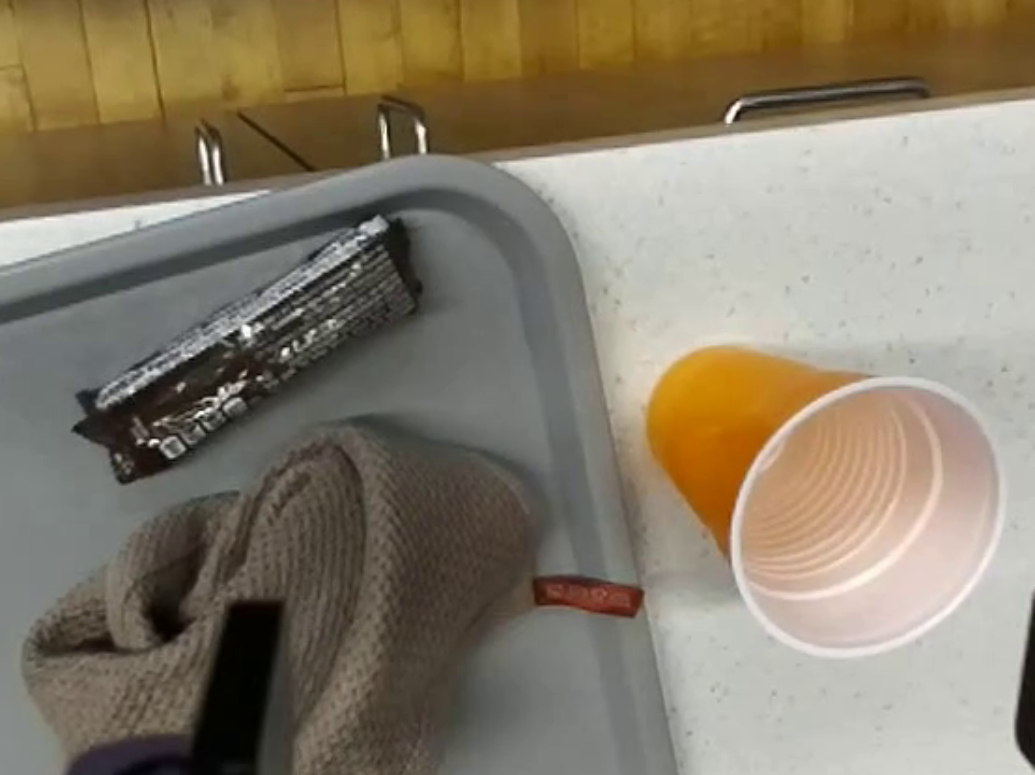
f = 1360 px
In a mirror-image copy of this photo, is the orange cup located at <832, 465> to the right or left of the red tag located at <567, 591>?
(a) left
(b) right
a
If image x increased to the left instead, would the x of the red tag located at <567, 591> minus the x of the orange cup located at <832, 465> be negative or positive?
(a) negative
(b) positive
b
